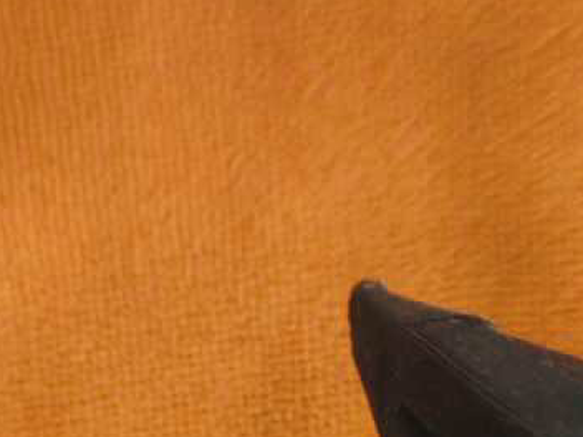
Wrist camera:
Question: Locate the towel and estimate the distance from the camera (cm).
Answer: column 236, row 176, 19.9 cm

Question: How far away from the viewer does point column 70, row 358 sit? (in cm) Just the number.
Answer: 19.9

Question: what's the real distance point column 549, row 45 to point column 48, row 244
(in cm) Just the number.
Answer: 10.0

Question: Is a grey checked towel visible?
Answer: No

